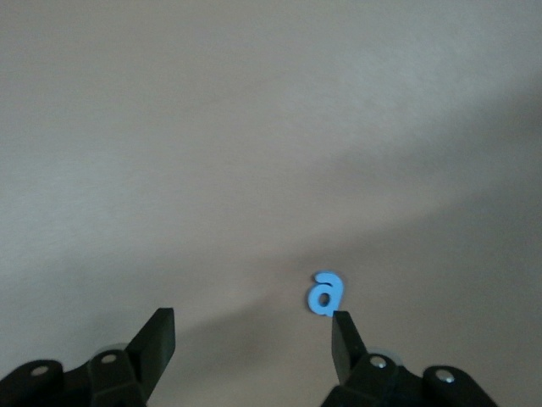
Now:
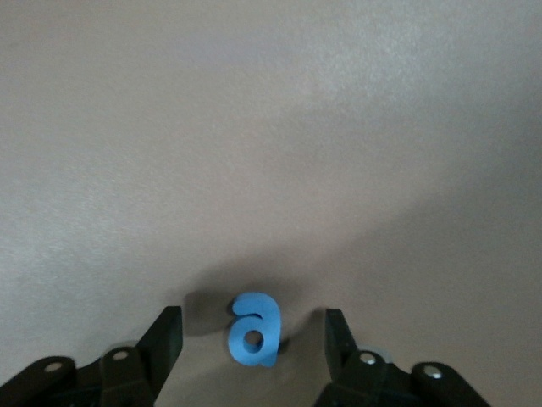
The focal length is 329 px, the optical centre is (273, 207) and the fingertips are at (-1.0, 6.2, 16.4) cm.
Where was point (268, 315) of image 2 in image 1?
[336, 285]
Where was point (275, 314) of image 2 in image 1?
[340, 285]
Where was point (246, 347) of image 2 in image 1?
[319, 302]
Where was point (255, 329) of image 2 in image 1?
[326, 292]
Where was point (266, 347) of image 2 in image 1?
[331, 304]
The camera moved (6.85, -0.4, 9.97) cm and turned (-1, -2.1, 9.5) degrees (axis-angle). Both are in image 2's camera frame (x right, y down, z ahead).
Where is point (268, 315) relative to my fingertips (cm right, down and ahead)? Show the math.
In image 1: (336, 285)
Lens distortion: small
Without the rotation = (336, 285) rotated by (1, 2.1, -9.5) degrees = (360, 267)
Parallax in x = 360 − 268 = 92 px
Pixels from centre = 360 − 273 = 87 px
Depth = (focal length × move right − pixels from centre × move ahead) / parallax = (329 × 6.85 − 87 × 9.97) / 92 = (2253.65 − 867.39) / 92 = 1386.26 / 92 = 15.1 cm
Right of the camera = (x − centre x) × depth / focal length = (268 − 273) × 15.1 / 329 = -0.2 cm
Down from the camera = (y − centre y) × depth / focal length = (315 − 207) × 15.1 / 329 = 5.0 cm
From the fingertips = (right, down, depth) − fingertips = (-0.2, 5.0, 15.1) − (-1.0, 6.2, 16.4) = (0.8, -1.2, -1.3) cm
Would the fingertips close on that exact spot? maybe
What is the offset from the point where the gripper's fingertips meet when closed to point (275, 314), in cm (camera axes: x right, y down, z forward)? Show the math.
In image 1: (340, 285)
Lens distortion: small
Without the rotation = (340, 285) rotated by (1, 2.1, -9.5) degrees = (364, 266)
Parallax in x = 364 − 275 = 89 px
Pixels from centre = 364 − 273 = 91 px
Depth = (focal length × move right − pixels from centre × move ahead) / parallax = (329 × 6.85 − 91 × 9.97) / 89 = (2253.65 − 907.27) / 89 = 1346.38 / 89 = 15.1 cm
Right of the camera = (x − centre x) × depth / focal length = (275 − 273) × 15.1 / 329 = 0.1 cm
Down from the camera = (y − centre y) × depth / focal length = (314 − 207) × 15.1 / 329 = 4.9 cm
From the fingertips = (right, down, depth) − fingertips = (0.1, 4.9, 15.1) − (-1.0, 6.2, 16.4) = (1.1, -1.3, -1.3) cm
Would the fingertips close on that exact spot? maybe
